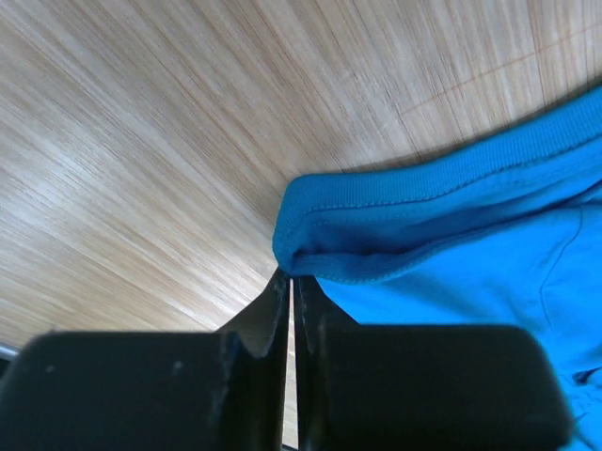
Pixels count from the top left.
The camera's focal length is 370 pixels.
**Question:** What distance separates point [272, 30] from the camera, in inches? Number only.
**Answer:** 3.6

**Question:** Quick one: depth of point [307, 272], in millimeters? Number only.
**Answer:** 137

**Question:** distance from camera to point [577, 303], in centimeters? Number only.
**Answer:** 17.3

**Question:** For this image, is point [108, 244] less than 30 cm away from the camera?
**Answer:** yes

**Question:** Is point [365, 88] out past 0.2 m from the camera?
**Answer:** no

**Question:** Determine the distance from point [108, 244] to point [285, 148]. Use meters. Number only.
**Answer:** 0.083

